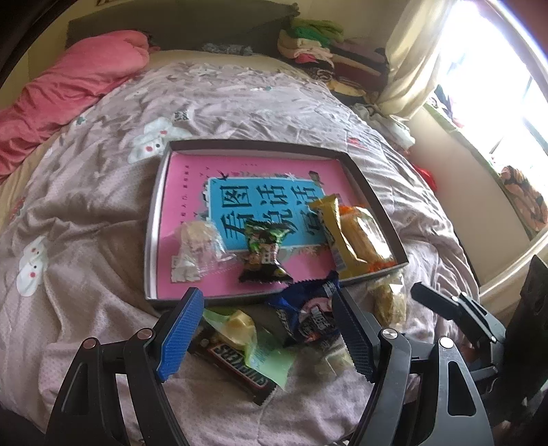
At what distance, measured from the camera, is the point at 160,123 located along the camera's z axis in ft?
1.062

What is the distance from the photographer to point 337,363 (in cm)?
15.5

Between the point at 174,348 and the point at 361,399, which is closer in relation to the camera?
the point at 174,348

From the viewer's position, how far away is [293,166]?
0.330 meters

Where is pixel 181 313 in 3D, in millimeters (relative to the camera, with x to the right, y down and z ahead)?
(-40, 36, 86)

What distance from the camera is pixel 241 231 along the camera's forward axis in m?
0.240

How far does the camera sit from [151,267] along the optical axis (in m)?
0.174

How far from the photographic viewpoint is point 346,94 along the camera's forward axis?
1356 mm

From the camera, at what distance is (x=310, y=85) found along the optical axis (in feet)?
2.518

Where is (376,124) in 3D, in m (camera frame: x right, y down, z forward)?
(0.756, -0.782, 1.208)

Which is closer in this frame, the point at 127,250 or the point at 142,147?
the point at 127,250

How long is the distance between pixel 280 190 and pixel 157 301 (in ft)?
0.690

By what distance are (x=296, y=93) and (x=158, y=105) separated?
0.508 m

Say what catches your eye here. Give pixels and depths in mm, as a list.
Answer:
- shallow rectangular tray [156,219]: 209 mm

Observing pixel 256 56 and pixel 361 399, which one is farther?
pixel 256 56

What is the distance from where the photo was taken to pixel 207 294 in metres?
0.191

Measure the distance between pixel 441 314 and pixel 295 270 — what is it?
16.2 cm

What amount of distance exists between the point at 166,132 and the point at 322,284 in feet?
1.165
